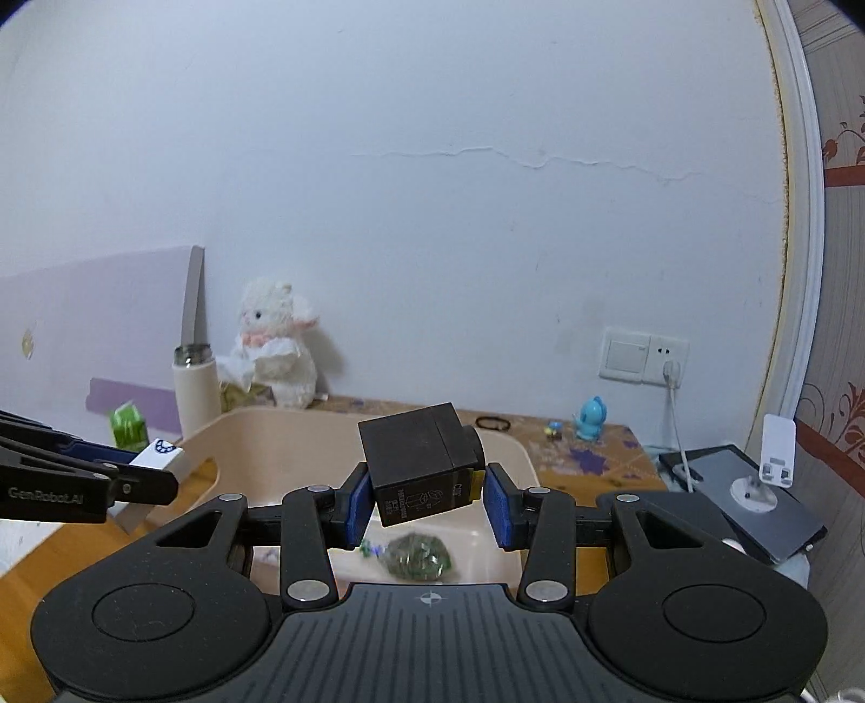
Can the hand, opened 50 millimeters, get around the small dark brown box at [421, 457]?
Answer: Yes.
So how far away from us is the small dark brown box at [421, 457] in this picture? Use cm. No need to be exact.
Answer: About 13 centimeters.
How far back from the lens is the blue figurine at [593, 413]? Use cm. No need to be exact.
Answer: The depth is 62 centimeters.
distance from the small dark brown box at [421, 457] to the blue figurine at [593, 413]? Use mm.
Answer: Around 556 millimeters.
